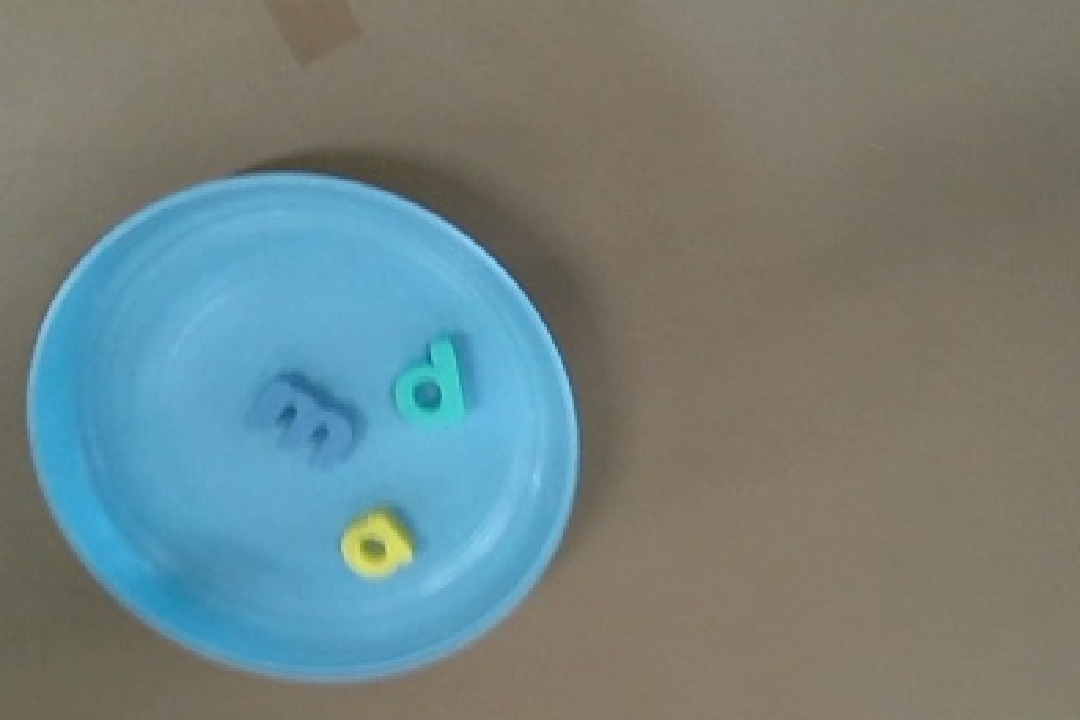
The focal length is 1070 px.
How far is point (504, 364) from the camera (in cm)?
38.4
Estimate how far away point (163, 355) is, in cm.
38.9
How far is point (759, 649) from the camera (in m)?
0.44
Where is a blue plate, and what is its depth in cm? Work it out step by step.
Position in the image: (259, 355)
Edge pixels: (31, 427), (575, 427)
Size in the image = 575 - 31 = 544 px
True size ≈ 19.6 cm
Distance from the camera = focal length * true size / size in the image = 1070 * 19.6 / 544 = 38.6 cm
